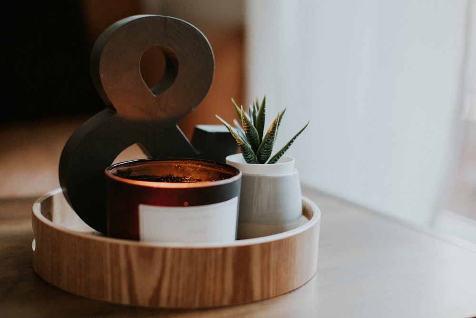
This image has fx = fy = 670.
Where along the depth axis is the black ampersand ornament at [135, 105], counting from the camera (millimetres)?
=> 626 mm
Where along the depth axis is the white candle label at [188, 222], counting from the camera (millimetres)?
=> 540 mm
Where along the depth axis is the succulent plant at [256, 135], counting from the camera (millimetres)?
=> 651 mm
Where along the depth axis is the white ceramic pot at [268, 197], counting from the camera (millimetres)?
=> 615 mm
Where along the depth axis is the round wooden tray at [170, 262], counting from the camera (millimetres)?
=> 530 mm
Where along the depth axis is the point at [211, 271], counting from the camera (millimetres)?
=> 535 mm
